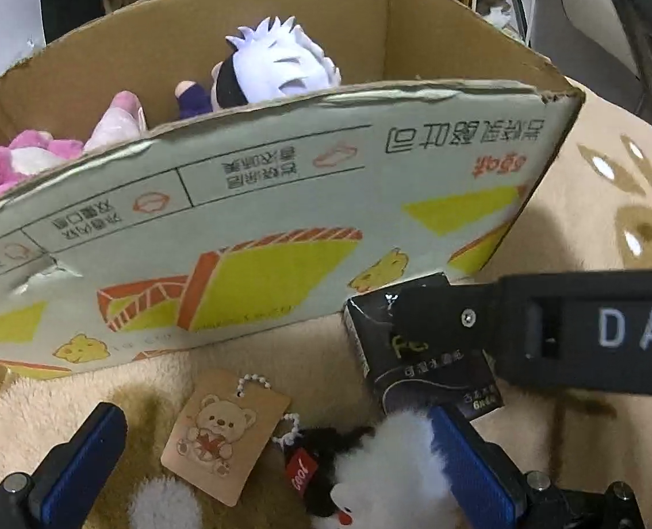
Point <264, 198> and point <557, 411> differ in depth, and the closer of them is point <264, 198>.
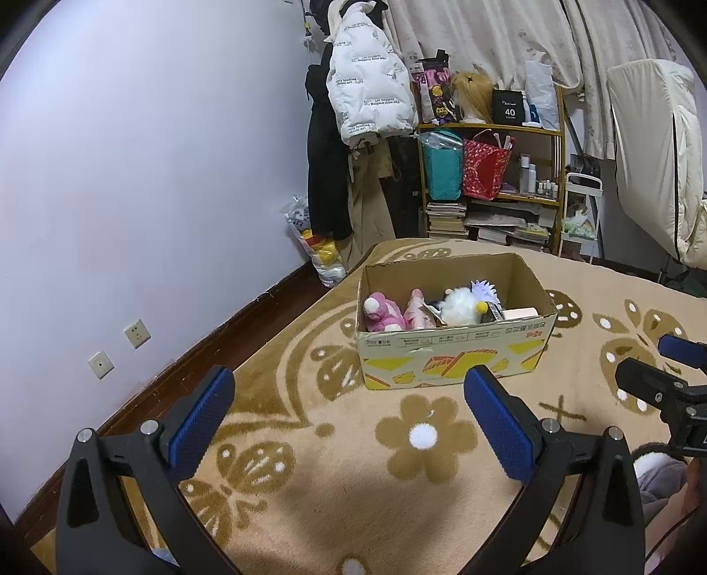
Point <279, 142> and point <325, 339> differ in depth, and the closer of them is point <325, 339>.
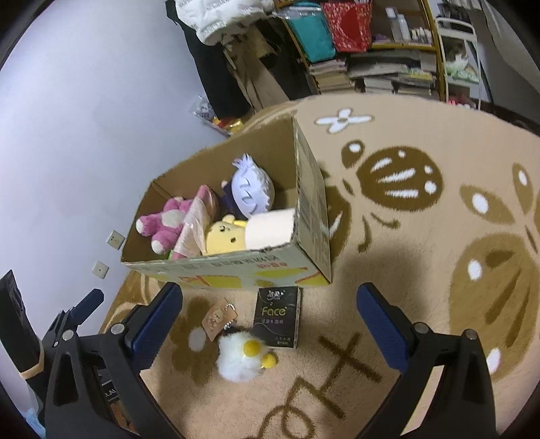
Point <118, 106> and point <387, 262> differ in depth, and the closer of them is point <387, 262>.
